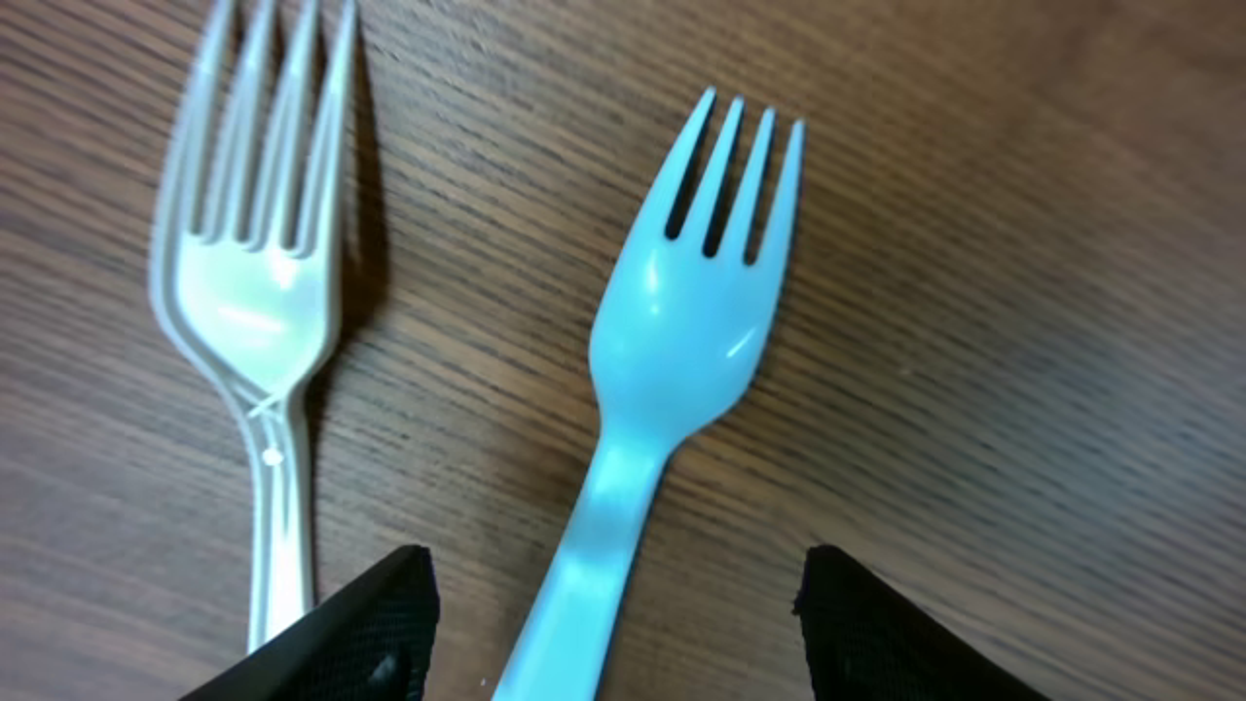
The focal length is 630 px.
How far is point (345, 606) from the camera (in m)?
0.07
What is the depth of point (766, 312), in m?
0.10
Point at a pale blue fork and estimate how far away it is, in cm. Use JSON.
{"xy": [682, 328], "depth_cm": 9.5}
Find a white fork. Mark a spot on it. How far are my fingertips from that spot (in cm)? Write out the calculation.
Where the fingertips would meet: at (617, 575), depth ~ 9.5 cm
White fork: at (244, 234), depth ~ 9.6 cm
Forward = object depth - fingertip depth = 9.6 - 9.5 = 0.1 cm
Right of the fingertips ~ -5.7 cm
Down from the fingertips ~ -5.2 cm
Straight-line distance = sqrt(forward**2 + right**2 + down**2) = sqrt(0.1**2 + (-5.7)**2 + (-5.2)**2) = 7.7 cm
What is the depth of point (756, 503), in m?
0.12
